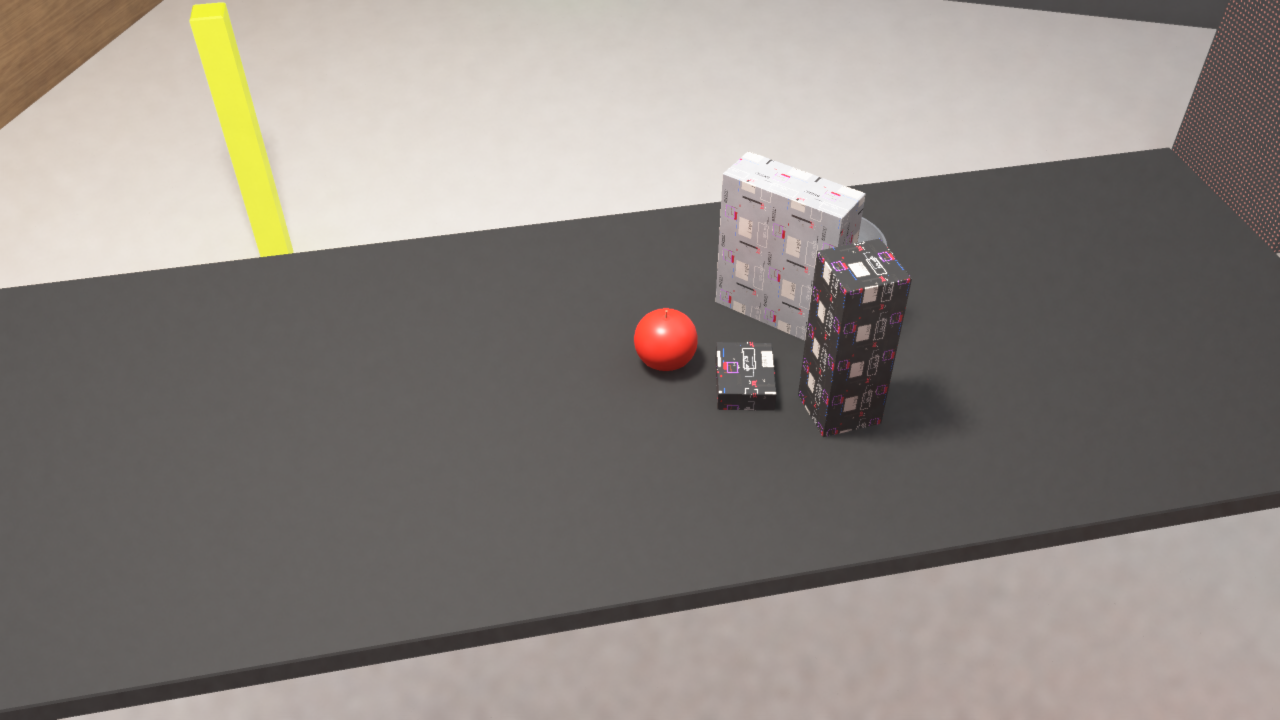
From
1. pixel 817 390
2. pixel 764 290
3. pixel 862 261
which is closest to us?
pixel 862 261

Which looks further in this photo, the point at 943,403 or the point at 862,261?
the point at 943,403

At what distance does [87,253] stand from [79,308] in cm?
167.4

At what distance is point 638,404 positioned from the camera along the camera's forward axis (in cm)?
126.1

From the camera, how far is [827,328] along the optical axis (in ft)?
3.754

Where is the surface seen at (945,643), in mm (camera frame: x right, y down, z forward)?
(558, 518, 2022)

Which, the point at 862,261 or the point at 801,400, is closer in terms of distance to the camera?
the point at 862,261

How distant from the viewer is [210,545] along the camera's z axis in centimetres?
111.8

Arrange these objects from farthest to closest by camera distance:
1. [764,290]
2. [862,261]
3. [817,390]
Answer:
[764,290] → [817,390] → [862,261]

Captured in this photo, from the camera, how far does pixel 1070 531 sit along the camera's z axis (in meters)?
1.134

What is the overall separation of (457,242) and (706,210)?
34.4 cm

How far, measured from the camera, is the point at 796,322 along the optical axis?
1328mm

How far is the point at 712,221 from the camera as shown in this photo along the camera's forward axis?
1.515 meters

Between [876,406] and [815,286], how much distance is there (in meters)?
0.161

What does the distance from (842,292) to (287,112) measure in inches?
106.92

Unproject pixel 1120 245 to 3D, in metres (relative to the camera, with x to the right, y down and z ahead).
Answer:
(0.640, -0.152, 1.473)

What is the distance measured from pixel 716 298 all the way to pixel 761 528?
35.7 cm

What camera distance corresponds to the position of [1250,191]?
2885 mm

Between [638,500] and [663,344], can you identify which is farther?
[663,344]

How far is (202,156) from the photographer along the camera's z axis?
126.27 inches

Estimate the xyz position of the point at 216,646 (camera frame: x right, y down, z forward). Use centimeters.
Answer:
(-39.5, 26.7, 103.3)

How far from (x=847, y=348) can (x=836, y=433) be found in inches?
5.09

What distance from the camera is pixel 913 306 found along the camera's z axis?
1.384 metres
